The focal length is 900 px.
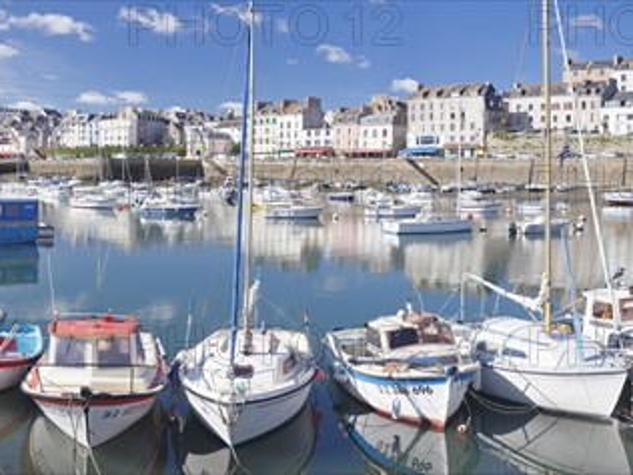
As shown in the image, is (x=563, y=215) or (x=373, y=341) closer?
(x=373, y=341)

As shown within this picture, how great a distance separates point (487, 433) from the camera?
12.5m

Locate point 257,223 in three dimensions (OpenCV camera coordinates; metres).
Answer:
(-3.31, -0.79, 50.38)

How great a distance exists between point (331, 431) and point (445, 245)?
26733mm

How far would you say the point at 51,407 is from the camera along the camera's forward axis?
11453 millimetres

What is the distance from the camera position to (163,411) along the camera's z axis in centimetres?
1294

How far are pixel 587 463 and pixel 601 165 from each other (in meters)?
68.7

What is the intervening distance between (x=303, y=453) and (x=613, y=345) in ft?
19.2

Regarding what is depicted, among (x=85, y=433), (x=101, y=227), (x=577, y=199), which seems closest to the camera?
(x=85, y=433)

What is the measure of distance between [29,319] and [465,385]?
38.1ft

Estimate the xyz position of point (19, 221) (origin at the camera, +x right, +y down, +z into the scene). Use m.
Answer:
(-12.27, -0.66, 37.14)

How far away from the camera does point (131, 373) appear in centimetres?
1195

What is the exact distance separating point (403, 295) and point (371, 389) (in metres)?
11.5

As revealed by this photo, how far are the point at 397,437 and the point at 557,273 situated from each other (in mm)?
17977

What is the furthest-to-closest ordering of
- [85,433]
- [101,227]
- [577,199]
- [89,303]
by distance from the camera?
[577,199]
[101,227]
[89,303]
[85,433]

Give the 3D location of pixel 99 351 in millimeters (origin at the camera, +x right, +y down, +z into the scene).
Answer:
(-2960, 1556, 12254)

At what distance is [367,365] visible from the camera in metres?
13.2

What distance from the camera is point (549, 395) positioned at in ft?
42.7

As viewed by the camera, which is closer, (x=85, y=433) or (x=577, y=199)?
(x=85, y=433)

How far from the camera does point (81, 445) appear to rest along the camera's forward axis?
38.2ft

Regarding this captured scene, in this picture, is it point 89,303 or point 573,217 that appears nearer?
point 89,303

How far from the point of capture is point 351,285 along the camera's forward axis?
2638 cm

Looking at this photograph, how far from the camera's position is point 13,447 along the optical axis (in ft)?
39.0
